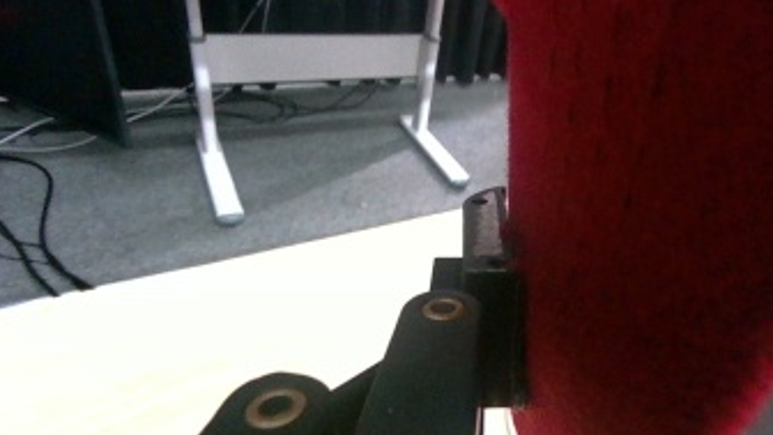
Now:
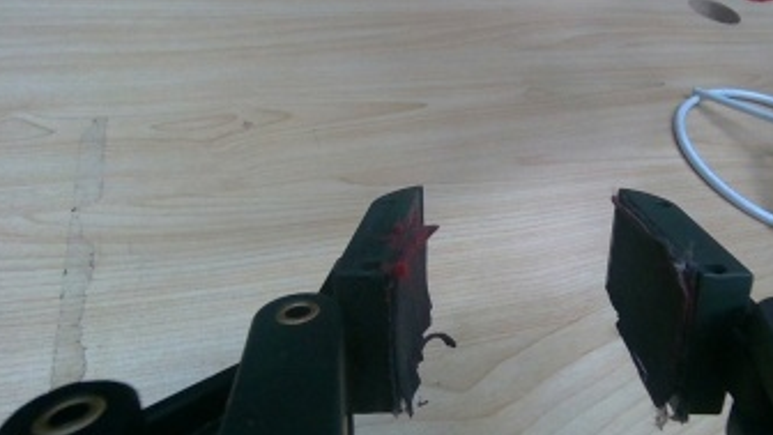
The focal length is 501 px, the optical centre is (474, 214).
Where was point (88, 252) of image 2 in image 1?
out of view
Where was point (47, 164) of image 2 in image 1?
out of view
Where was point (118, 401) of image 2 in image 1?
on the gripper
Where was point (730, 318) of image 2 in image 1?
on the gripper
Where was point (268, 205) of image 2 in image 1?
out of view
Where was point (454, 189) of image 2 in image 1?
out of view
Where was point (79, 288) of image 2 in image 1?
out of view
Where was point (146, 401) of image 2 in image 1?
out of view
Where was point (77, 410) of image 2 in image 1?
on the gripper
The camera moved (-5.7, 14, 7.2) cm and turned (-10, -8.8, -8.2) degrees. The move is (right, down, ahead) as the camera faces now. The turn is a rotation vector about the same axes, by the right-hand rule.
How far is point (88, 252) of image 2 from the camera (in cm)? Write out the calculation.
Same point in image 1: out of view, so can't triangulate
Estimated depth ≈ 18.3 cm
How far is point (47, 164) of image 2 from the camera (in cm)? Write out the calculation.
Same point in image 1: out of view, so can't triangulate
Estimated depth ≈ 20.6 cm
